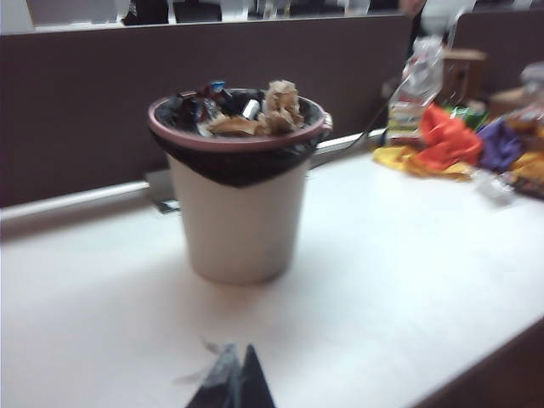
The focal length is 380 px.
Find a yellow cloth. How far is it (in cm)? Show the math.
Position in the image: (399, 157)
Endpoints: (375, 150), (469, 177)
Size in the image = √((469 - 375)² + (177 - 150)²) = 98 px
True size ≈ 24.8 cm
Distance = focal length · true size / size in the image = 380 · 24.8 / 98 = 96.2 cm
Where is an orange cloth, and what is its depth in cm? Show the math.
Position in the image: (452, 144)
Endpoints: (420, 129), (477, 161)
Size in the image = √((477 - 420)² + (161 - 129)²) = 65 px
True size ≈ 16.8 cm
Distance = focal length · true size / size in the image = 380 · 16.8 / 65 = 98.2 cm
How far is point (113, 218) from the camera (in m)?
0.78
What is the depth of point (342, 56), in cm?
100.5
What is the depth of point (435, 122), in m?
1.00
